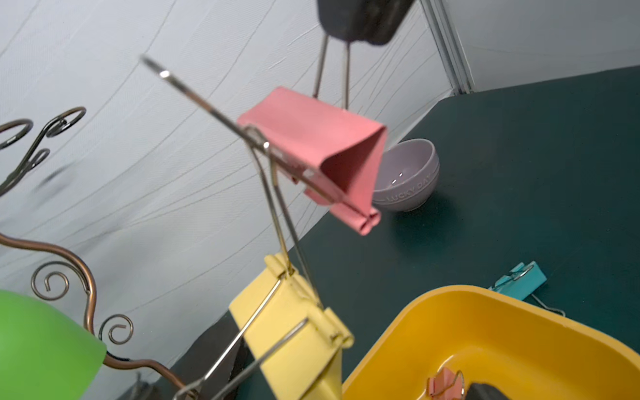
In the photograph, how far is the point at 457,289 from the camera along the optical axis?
0.254 meters

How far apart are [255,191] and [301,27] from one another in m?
0.269

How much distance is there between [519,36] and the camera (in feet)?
1.951

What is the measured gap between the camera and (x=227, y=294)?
54.8 cm

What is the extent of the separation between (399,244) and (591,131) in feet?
0.840

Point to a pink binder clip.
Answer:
(320,148)

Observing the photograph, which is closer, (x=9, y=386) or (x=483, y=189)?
(x=9, y=386)

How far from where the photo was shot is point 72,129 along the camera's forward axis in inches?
16.72

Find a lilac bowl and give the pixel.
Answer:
(406,178)

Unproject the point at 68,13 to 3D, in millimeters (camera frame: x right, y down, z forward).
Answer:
(-315, -217, 412)

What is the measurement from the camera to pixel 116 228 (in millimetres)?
461

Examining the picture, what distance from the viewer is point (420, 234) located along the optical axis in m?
0.428

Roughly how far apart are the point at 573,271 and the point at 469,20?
52.4 cm

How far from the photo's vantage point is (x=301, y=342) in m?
0.094

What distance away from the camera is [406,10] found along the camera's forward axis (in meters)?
0.069

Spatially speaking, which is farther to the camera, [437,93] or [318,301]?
[437,93]

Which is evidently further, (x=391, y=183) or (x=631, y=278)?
(x=391, y=183)

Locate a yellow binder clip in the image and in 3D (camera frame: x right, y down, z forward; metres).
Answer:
(294, 344), at (-0.008, 0.041, 0.095)

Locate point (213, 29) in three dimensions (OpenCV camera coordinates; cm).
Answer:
(-15.9, -23.5, 49.4)

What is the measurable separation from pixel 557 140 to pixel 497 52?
294mm
